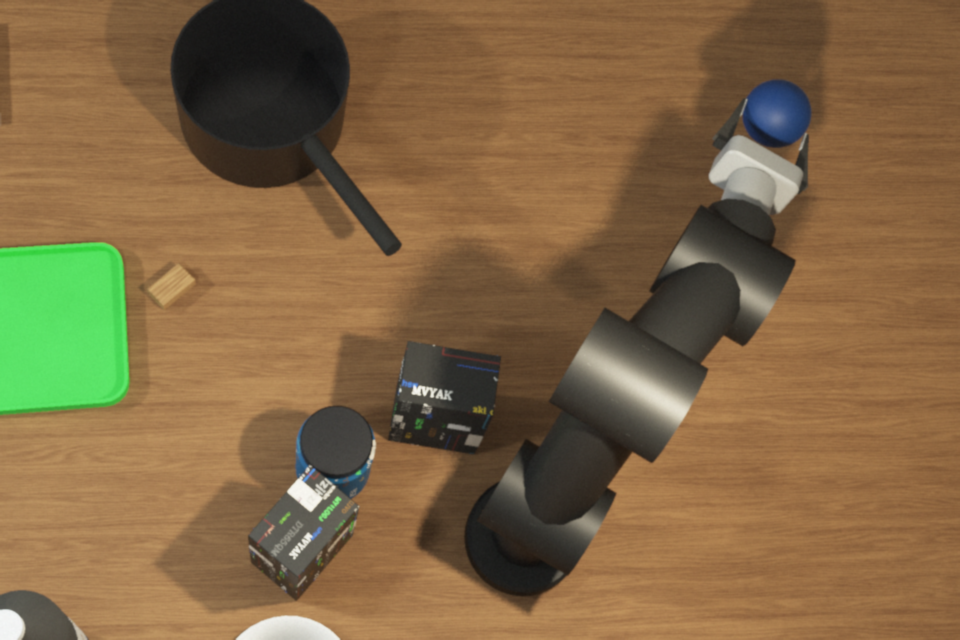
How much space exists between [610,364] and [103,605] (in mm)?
664

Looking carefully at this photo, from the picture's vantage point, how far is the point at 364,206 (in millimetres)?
1708

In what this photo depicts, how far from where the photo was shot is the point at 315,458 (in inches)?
63.85

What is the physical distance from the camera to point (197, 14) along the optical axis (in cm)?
177.8

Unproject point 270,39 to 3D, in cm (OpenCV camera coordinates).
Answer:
(-25.2, -33.8, 189.7)

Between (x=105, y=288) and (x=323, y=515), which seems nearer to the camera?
(x=323, y=515)

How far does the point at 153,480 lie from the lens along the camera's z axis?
172.4cm

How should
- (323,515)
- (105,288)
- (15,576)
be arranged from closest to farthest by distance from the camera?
(323,515)
(15,576)
(105,288)

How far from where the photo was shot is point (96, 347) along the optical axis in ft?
5.772

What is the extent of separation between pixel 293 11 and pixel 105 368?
1.520 feet

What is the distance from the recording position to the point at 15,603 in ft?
4.627

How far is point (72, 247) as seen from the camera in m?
1.777

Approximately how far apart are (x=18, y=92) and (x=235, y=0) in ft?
0.927

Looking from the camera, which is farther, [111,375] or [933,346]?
[933,346]

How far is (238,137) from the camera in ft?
6.094

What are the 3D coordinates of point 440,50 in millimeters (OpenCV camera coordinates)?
(-48, -330, 1930)

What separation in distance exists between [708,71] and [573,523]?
69.4cm
